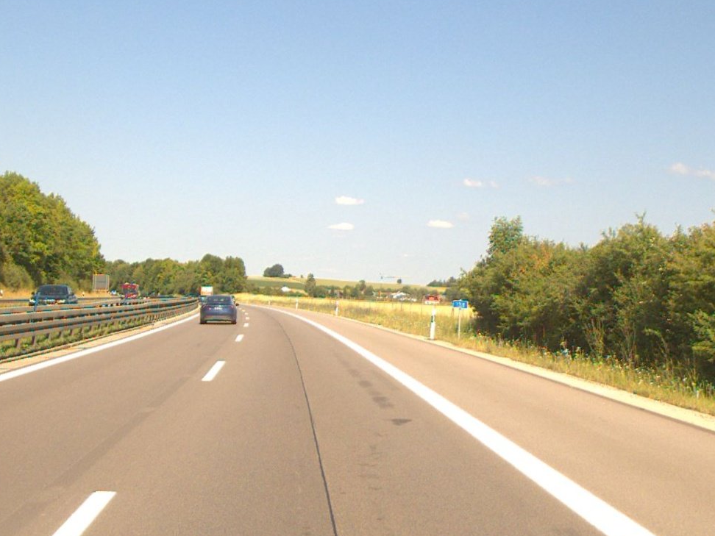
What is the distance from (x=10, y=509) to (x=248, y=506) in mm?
1678

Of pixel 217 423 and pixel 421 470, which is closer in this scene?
pixel 421 470

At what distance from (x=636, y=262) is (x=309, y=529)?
2320 centimetres

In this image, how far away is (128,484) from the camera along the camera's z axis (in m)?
9.48

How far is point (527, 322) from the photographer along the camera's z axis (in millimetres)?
37240

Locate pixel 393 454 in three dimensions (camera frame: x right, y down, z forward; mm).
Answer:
(353, 1724, 11521)

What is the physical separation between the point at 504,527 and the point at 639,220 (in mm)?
24394

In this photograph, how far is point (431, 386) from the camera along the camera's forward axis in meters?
19.9

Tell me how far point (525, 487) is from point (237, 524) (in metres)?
2.75

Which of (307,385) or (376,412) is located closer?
(376,412)

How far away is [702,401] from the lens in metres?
18.2

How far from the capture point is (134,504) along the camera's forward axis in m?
8.56

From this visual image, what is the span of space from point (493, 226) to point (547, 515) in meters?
39.1

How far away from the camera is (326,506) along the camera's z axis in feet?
27.9

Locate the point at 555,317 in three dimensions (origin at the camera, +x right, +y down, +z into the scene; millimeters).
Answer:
(5489, 1326, 33162)

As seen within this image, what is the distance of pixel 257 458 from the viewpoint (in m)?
11.0

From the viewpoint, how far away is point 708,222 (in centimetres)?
2571

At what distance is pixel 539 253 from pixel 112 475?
105ft

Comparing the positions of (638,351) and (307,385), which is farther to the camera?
(638,351)

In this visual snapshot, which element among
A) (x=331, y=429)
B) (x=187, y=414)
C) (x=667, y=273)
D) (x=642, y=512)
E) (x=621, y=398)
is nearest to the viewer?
(x=642, y=512)

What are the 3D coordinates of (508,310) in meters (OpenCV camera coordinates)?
(5.19, 1.39, 40.95)

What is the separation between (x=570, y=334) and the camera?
33869 millimetres

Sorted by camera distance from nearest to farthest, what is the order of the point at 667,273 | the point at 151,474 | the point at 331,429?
the point at 151,474
the point at 331,429
the point at 667,273
